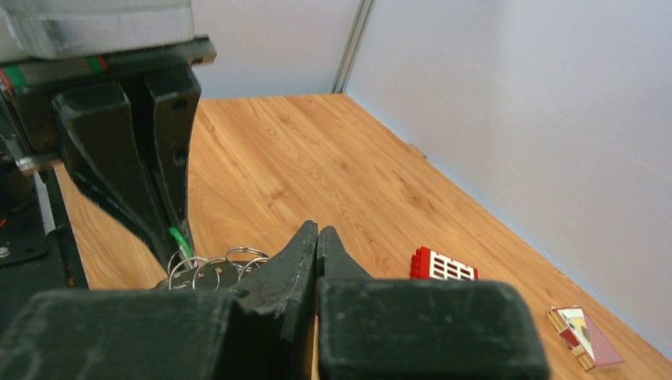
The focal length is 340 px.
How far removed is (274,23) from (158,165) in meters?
0.728

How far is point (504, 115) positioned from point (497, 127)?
2.7 centimetres

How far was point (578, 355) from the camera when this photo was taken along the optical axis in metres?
0.497

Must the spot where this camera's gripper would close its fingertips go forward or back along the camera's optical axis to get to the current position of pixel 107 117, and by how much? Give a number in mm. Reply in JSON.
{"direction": "back", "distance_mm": 25}

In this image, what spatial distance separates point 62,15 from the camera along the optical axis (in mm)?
77

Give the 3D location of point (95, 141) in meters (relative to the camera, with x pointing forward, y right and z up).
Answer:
(0.129, -0.091, 0.018)

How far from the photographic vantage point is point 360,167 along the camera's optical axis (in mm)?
719

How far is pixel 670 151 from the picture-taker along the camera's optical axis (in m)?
0.518

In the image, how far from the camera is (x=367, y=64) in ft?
3.073

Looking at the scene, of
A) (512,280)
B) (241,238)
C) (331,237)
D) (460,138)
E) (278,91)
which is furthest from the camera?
(278,91)

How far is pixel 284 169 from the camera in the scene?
25.03 inches

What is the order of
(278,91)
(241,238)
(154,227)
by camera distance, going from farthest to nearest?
1. (278,91)
2. (241,238)
3. (154,227)

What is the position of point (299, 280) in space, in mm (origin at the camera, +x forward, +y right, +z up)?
(85, -8, -23)

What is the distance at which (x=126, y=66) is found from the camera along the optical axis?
129mm

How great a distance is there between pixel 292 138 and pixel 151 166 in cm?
57.0

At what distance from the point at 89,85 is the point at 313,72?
0.872m

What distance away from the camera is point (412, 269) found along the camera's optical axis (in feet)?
1.727

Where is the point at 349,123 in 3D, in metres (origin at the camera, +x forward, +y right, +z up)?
(0.861, 0.042, 0.164)

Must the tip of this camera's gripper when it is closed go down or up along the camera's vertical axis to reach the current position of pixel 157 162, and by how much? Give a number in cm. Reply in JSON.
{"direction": "up", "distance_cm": 3.0}

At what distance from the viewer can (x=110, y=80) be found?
126mm

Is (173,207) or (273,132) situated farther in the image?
(273,132)

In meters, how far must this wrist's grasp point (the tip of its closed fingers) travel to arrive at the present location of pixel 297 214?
0.407

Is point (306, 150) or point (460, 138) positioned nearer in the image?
point (306, 150)

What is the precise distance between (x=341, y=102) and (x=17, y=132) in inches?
32.76

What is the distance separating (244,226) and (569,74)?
61.5cm

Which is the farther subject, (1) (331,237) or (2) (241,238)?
(2) (241,238)

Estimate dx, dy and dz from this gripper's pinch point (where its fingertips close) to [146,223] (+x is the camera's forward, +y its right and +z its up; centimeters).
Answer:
(2.0, -8.8, 0.0)
